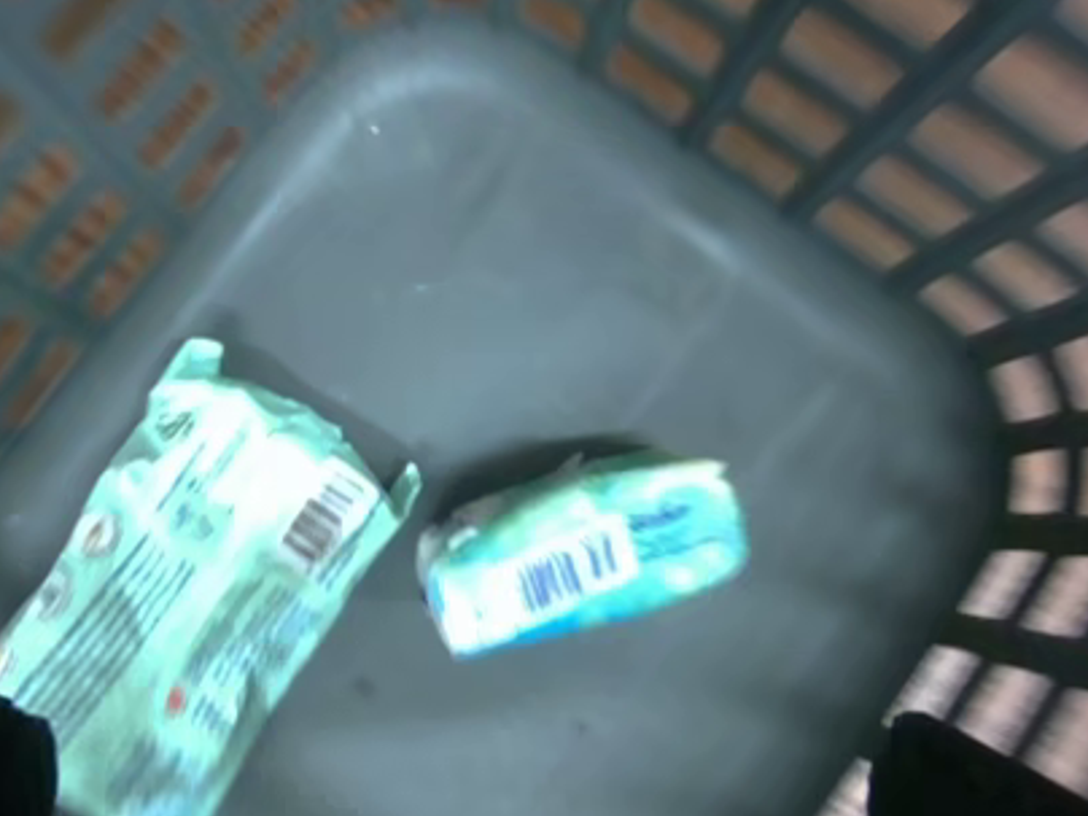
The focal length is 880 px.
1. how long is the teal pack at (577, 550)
It measures roughly 7.5 cm.
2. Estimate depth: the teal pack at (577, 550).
Approximately 20.2 cm.
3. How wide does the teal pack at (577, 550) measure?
That'd be about 3.6 cm.
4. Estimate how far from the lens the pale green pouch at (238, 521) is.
Close to 22.5 cm.
